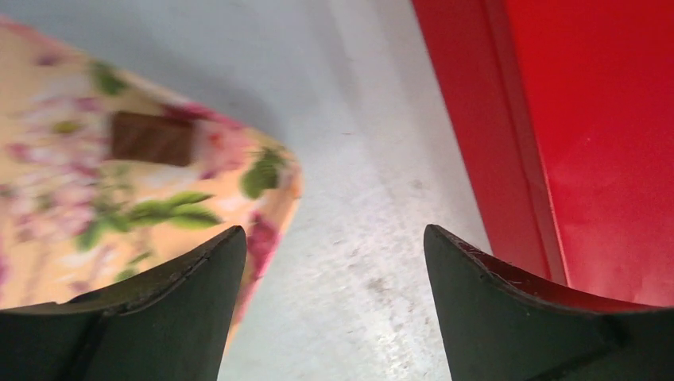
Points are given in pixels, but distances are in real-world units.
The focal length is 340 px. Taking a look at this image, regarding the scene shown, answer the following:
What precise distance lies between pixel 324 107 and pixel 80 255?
0.14m

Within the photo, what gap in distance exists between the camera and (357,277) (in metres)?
0.21

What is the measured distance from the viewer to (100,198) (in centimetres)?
16.0

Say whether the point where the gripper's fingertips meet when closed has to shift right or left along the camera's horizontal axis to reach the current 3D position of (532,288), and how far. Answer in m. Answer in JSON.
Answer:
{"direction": "right", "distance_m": 0.047}

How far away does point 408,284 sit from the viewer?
221mm

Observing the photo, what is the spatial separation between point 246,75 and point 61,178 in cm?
9.6

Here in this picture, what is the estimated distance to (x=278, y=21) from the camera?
154 mm

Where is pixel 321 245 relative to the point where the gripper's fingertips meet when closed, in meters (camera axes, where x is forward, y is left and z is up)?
(0.048, 0.008, -0.014)

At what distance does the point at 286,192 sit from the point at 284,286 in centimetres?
6.3

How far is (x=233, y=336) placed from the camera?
200 mm

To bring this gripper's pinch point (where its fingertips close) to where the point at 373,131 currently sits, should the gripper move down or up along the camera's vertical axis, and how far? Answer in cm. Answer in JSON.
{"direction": "up", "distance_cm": 4.9}

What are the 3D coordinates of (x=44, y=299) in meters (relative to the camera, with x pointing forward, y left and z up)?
(0.171, 0.149, -0.055)

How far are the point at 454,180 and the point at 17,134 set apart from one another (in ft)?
0.70

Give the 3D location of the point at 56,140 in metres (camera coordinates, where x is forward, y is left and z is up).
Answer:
(0.147, 0.124, 0.022)

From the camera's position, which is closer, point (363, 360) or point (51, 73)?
point (51, 73)

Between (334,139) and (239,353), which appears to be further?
(239,353)

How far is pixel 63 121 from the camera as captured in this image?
0.15 meters

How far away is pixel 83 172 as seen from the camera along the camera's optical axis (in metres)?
0.15

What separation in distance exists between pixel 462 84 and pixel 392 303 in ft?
0.46

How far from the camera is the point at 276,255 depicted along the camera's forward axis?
19.4cm

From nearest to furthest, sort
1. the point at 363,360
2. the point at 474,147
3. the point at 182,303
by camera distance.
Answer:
the point at 182,303, the point at 474,147, the point at 363,360

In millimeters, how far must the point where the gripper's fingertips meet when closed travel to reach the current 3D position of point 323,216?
43

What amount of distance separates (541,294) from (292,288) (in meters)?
0.15

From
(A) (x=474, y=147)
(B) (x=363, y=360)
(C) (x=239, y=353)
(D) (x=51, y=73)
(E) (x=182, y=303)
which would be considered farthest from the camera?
(B) (x=363, y=360)

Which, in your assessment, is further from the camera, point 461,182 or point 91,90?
point 461,182

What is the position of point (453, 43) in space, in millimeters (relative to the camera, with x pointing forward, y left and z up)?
(158, -53, 69)

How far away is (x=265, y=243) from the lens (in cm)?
18.1
